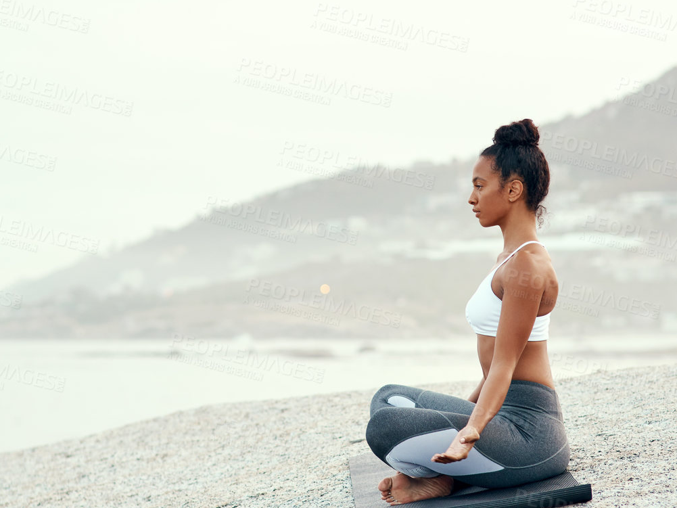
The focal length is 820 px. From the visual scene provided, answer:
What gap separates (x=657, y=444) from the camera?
558 cm

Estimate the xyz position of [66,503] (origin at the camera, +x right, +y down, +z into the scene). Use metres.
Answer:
(-2.59, 2.38, 7.67)

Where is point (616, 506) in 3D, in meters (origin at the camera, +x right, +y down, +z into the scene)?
(1.40, 1.28, 4.29)

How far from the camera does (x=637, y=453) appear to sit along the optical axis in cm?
540

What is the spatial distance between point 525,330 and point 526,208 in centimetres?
63

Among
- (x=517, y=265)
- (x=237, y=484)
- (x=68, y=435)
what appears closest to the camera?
(x=517, y=265)

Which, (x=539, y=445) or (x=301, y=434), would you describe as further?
(x=301, y=434)

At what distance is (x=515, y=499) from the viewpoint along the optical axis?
4.29 m

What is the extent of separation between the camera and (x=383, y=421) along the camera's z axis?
14.0ft

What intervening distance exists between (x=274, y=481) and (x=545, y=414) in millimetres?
3052

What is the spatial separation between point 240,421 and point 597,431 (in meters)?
4.56

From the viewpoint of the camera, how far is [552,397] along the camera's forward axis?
14.3ft

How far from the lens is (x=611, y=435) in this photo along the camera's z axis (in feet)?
20.1

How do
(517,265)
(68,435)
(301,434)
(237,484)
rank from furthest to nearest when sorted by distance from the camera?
1. (68,435)
2. (301,434)
3. (237,484)
4. (517,265)

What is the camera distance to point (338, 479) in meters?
6.21

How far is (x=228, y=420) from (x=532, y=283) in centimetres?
662

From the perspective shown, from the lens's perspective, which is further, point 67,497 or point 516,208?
point 67,497

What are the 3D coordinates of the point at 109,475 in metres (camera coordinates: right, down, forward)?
(-2.42, 2.34, 8.53)

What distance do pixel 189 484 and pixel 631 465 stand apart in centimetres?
397

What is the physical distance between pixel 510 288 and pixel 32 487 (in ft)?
21.9

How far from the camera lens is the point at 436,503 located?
437cm

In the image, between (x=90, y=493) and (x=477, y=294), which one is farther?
(x=90, y=493)

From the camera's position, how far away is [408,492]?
4.45 meters
